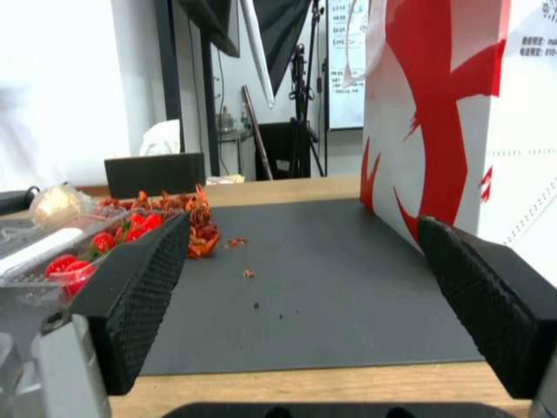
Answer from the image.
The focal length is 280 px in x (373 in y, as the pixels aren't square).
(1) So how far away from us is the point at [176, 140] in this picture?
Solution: about 30.0 inches
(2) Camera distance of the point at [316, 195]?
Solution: about 24.7 inches
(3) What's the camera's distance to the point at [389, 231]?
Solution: about 15.6 inches
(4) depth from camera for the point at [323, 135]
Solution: about 104.1 inches
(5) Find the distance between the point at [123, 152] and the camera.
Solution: about 31.5 inches
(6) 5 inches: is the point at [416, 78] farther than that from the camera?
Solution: yes
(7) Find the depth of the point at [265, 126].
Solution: about 108.8 inches
